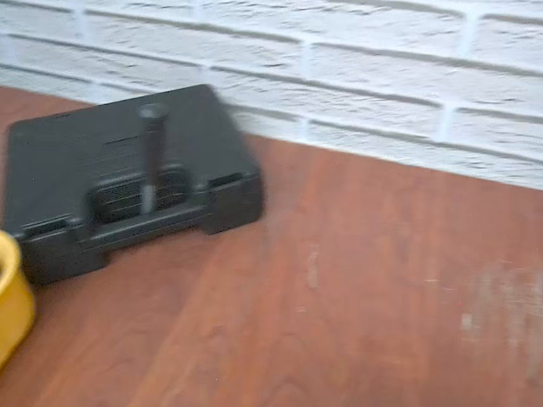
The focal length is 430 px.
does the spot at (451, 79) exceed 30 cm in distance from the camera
yep
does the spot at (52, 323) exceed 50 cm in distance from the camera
nope
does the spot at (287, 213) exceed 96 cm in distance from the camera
nope
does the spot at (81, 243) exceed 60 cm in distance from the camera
nope
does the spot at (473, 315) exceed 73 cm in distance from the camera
nope
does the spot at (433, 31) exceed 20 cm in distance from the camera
yep
